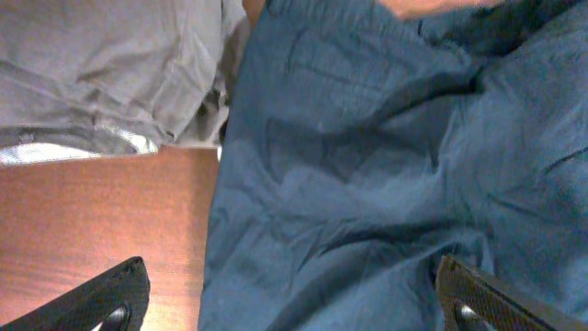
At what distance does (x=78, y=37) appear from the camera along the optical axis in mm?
279

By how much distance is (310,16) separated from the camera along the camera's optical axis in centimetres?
31.8

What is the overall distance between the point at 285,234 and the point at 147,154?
6.74 inches

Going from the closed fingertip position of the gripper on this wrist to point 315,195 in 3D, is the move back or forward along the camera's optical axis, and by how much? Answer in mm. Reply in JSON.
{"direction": "forward", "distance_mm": 215}

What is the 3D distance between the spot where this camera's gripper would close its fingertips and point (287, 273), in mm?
231

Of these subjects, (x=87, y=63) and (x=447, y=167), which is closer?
(x=87, y=63)

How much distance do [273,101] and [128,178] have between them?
6.97 inches

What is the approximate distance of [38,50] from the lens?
0.27m

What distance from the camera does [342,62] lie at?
12.50 inches

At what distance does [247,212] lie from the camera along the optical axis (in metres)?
0.31

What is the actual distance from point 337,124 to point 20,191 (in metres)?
0.34

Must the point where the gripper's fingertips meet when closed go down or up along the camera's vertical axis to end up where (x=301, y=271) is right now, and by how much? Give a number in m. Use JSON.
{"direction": "down", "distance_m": 0.077}

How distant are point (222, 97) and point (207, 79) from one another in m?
0.02

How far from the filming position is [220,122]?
0.902 feet

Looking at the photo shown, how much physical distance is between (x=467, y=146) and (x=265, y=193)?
0.22 metres

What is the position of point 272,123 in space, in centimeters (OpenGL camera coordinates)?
(-2.3, 4.4, -31.1)

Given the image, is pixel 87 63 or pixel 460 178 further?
pixel 460 178

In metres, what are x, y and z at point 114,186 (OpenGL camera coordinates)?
(-0.194, -0.022, -0.318)

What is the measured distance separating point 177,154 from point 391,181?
0.23 m

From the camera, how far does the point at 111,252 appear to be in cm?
31.6

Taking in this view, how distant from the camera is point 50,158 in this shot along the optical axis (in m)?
0.30

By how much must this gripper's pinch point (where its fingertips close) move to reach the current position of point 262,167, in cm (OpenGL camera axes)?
(-3.2, 3.2, -20.9)

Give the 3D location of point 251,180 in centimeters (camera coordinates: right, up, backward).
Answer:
(-4.4, -1.5, -30.4)

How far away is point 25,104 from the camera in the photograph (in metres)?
0.27
